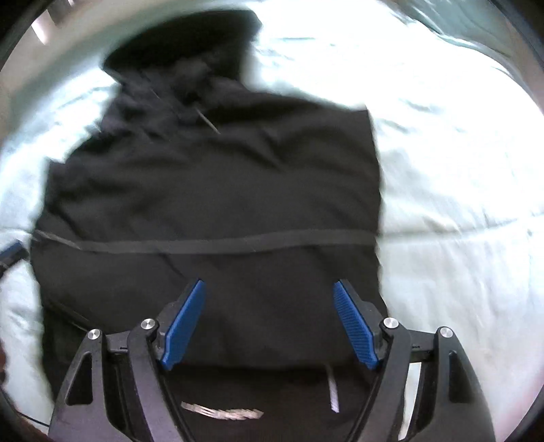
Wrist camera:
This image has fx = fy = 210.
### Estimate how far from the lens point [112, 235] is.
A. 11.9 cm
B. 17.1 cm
B

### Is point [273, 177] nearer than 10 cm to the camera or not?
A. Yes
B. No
B

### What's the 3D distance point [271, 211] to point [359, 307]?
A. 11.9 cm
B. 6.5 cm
A

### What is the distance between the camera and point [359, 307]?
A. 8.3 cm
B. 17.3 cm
A

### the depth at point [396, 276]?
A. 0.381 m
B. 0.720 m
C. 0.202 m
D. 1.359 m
C

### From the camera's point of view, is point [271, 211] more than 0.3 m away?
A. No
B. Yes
A

